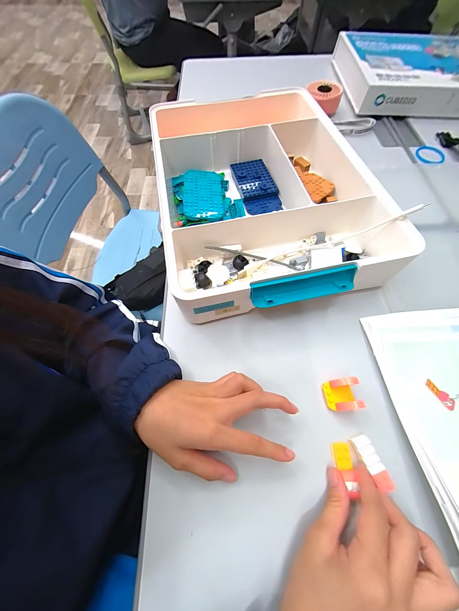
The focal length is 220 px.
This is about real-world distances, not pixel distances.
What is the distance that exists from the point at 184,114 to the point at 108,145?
1502mm

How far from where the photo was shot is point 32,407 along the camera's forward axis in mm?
202

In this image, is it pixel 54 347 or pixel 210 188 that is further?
pixel 210 188

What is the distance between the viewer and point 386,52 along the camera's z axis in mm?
539

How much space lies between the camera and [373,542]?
16.5 centimetres

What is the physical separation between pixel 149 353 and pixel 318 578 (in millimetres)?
237

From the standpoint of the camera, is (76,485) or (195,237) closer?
(76,485)

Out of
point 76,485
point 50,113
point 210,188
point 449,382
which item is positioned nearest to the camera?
point 76,485

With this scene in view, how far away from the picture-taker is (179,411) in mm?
216

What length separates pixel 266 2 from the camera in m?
1.006

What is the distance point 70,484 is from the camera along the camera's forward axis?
0.211 metres

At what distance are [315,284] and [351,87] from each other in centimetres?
77.8

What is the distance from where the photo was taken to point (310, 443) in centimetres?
24.5

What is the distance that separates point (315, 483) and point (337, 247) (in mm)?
311

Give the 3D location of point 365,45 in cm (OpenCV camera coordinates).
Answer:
(33.3, -63.7, 54.9)

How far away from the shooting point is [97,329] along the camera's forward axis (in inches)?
13.03

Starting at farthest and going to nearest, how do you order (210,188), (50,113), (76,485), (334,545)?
(50,113) > (210,188) > (76,485) > (334,545)

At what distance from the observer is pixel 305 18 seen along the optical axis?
175.8 cm

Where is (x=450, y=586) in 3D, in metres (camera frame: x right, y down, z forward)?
(0.156, 0.199, 0.159)

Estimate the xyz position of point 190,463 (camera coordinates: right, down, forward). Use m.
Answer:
(-0.036, 0.148, 0.210)

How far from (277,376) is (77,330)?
0.916 feet

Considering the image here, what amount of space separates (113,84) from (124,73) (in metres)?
0.903

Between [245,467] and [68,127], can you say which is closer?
[245,467]
